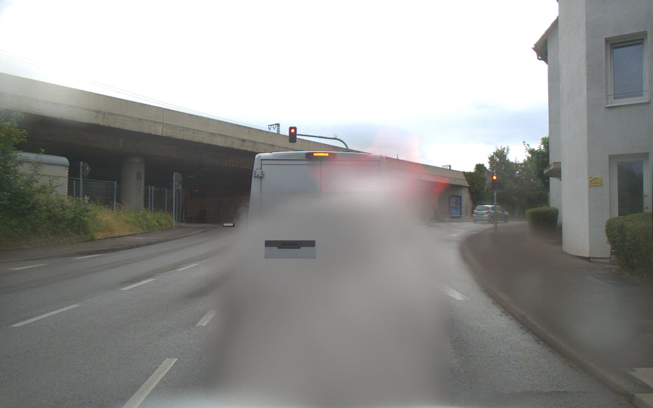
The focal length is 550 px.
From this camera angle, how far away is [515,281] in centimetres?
1039

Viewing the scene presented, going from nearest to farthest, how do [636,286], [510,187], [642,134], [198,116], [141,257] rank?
1. [636,286]
2. [642,134]
3. [141,257]
4. [198,116]
5. [510,187]

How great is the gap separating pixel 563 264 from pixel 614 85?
4.53 metres

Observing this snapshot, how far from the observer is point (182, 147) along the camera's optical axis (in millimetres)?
40048

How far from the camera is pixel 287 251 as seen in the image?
772 centimetres

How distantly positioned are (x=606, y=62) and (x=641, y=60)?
841mm

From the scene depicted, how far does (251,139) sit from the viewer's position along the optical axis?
138 ft

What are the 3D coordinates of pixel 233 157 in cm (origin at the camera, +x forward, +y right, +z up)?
(4392, -789, 326)

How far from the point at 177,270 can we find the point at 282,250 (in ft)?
20.0

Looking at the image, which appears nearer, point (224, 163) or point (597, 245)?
point (597, 245)

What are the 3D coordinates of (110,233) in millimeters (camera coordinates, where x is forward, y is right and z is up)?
(23362, -9408, -1322)

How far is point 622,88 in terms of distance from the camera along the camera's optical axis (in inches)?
535

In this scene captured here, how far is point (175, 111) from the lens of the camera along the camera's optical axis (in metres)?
36.6

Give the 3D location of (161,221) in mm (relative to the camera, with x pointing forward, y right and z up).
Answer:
(30318, -9429, -1104)

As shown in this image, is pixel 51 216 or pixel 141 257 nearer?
pixel 141 257

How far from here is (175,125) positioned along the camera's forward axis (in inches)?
1437

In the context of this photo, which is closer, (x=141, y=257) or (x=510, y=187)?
(x=141, y=257)

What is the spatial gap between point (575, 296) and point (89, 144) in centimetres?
3268

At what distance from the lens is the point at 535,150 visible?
114ft

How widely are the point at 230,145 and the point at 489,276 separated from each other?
31.8 metres

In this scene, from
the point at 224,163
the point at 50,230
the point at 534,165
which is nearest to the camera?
the point at 50,230

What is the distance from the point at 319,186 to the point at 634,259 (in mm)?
6878

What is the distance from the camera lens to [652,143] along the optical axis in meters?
12.8
